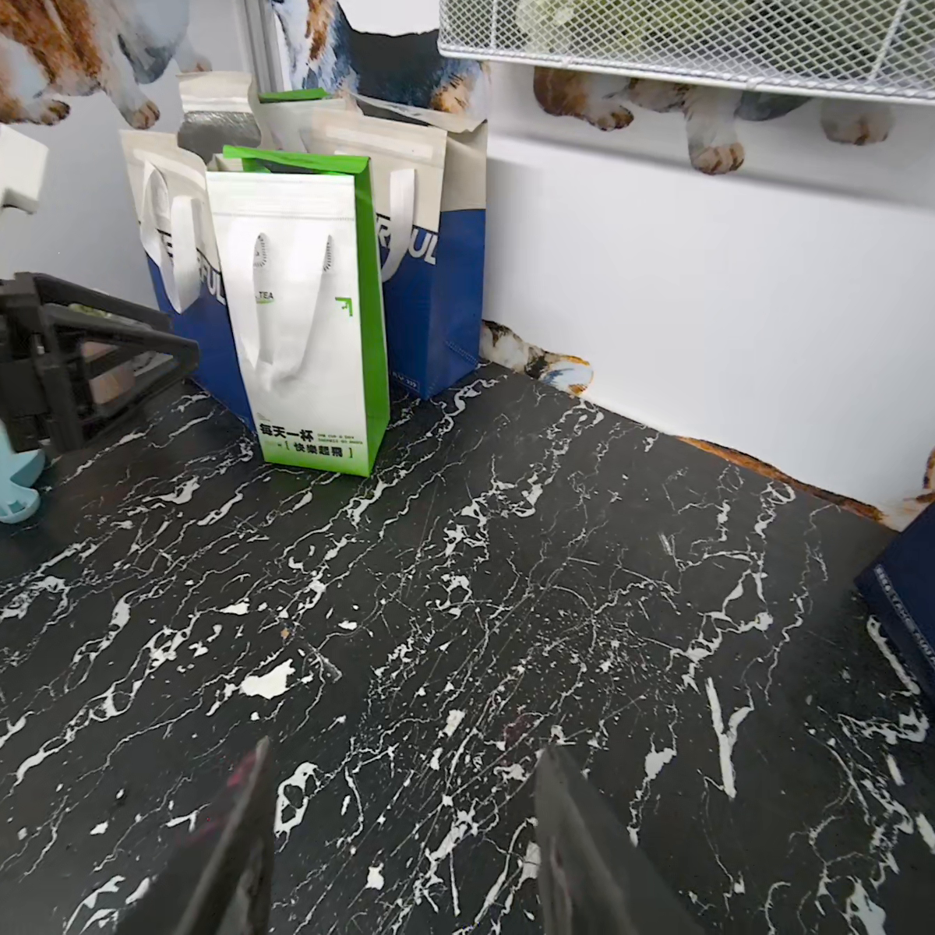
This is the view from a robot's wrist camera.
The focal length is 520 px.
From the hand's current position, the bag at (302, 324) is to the left.
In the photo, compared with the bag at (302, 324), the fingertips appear lower.
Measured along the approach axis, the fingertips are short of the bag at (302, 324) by 15.3 in.
